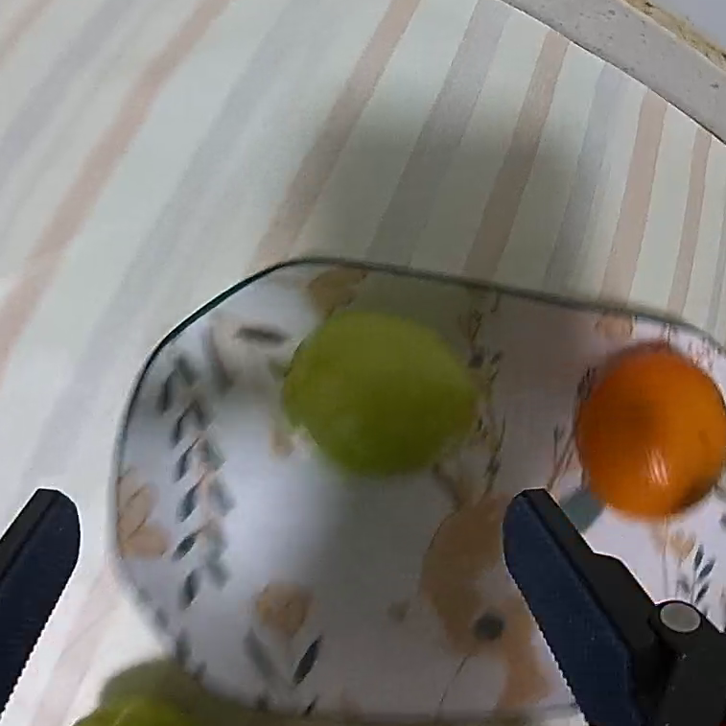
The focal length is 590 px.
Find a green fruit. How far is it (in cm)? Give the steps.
Position in the image: (377, 390)
Edges: (316, 330), (440, 454)
Apparent size = sqrt((440 - 316)^2 + (454 - 330)^2) = 175 px
True size ≈ 5.2 cm
Distance from the camera = focal length * true size / apparent size = 590 * 5.2 / 175 = 17.5 cm
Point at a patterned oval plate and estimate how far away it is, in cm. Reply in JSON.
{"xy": [302, 585], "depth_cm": 19.4}
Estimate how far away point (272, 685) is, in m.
0.173
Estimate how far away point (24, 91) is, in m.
0.231
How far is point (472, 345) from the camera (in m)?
0.207
